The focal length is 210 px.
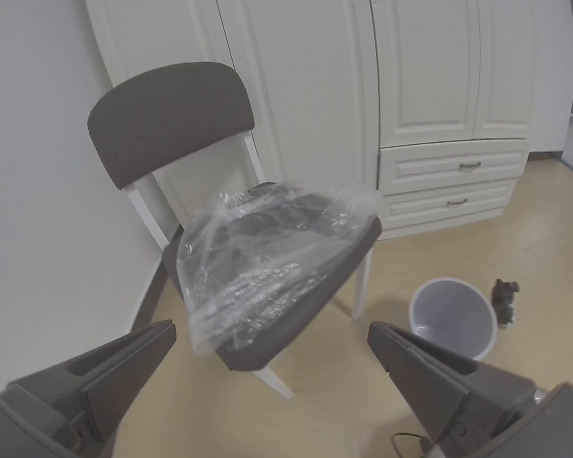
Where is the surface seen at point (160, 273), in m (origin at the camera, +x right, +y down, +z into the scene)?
(-0.612, 0.223, 0.933)

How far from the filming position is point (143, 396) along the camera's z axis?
54.4 centimetres

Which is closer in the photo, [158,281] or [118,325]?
[118,325]

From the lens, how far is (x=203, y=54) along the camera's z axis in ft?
1.467

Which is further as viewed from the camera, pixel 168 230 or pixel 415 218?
pixel 168 230

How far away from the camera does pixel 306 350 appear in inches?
25.25

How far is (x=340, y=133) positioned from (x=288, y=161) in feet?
0.612

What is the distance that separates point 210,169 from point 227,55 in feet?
1.186

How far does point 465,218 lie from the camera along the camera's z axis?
87.1 centimetres

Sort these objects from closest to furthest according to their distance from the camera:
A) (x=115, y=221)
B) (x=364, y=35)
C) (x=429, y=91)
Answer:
1. (x=364, y=35)
2. (x=429, y=91)
3. (x=115, y=221)

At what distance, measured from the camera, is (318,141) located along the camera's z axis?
2.083ft

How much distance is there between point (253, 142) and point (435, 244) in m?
0.877

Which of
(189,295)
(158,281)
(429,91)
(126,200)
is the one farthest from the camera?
(158,281)

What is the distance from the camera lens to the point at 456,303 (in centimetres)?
49.0

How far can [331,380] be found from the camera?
556mm

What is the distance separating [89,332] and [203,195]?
63.8 cm

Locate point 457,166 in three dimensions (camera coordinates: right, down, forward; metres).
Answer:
(0.659, -0.230, 0.672)

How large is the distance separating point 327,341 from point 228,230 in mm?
506

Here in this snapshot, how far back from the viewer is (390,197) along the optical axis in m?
0.777

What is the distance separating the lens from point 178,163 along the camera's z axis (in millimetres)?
662

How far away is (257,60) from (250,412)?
1.002m

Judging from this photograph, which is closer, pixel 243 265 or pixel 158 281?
pixel 243 265

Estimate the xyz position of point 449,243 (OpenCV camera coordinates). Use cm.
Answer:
(74.6, 7.0, 84.5)
